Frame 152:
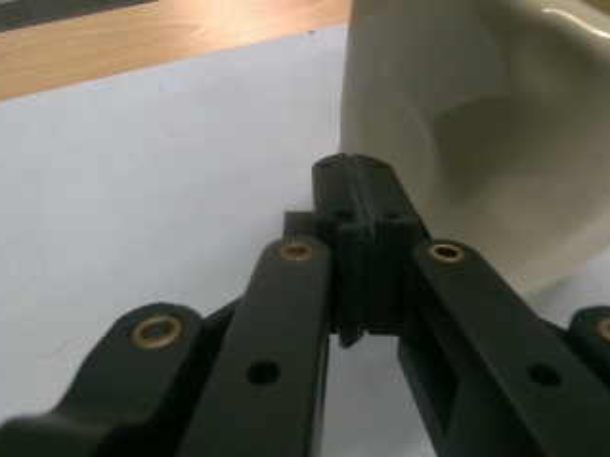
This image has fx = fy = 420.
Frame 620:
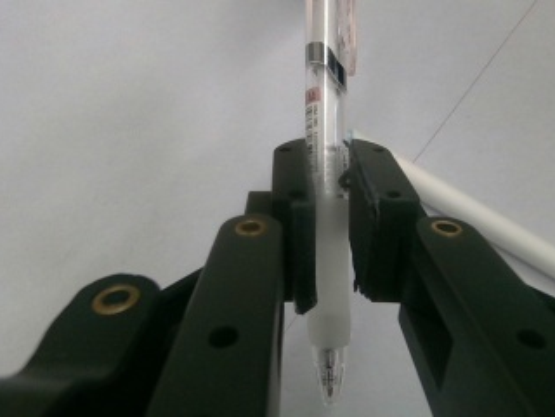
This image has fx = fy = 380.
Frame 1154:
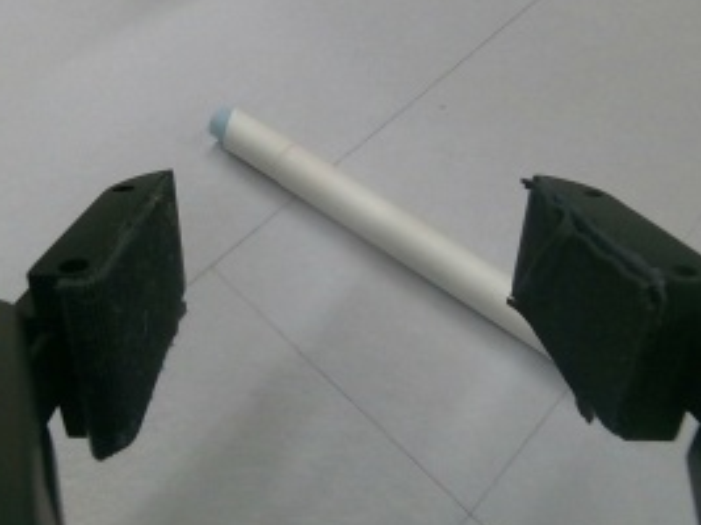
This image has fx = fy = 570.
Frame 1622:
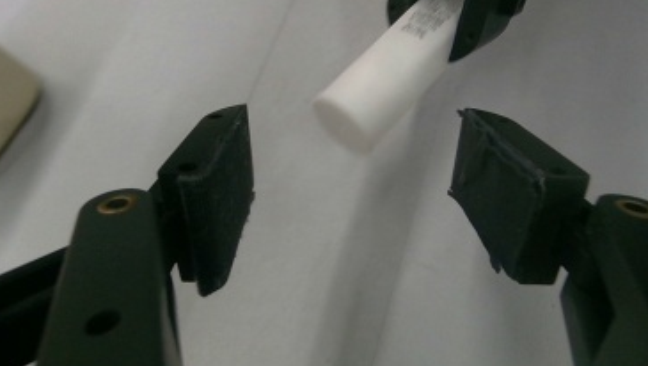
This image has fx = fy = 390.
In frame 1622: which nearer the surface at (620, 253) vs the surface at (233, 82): The surface at (620, 253).
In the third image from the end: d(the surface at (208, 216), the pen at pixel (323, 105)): 90 mm.
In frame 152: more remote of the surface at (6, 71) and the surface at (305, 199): The surface at (6, 71).
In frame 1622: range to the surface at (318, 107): 117 mm.
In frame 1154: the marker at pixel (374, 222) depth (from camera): 160 mm.
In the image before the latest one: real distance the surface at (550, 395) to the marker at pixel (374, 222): 64 mm.
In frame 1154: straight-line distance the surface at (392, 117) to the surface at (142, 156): 82 mm.
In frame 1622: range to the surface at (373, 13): 196 mm.
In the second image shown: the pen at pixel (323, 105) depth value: 93 mm.
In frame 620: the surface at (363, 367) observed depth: 147 mm.
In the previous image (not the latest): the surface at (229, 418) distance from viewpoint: 140 mm.
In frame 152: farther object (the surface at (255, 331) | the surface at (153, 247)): The surface at (153, 247).
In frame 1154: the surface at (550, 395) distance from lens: 148 mm.
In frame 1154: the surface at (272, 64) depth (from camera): 200 mm.
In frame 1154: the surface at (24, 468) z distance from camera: 52 mm.
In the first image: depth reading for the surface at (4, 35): 266 mm.
